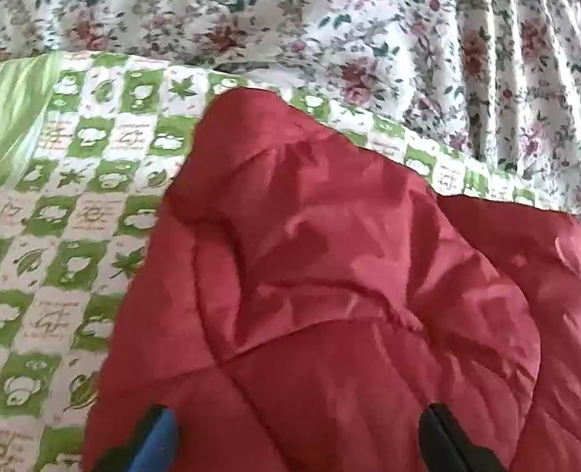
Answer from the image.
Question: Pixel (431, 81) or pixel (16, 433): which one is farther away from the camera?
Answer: pixel (431, 81)

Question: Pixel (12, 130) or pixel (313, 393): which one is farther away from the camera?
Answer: pixel (12, 130)

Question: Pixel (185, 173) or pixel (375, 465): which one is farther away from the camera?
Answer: pixel (185, 173)

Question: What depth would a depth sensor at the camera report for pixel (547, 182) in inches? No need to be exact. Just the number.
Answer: 18

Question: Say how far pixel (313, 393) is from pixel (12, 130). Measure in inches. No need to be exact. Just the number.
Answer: 15

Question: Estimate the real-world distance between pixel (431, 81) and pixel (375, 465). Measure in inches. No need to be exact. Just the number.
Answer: 15

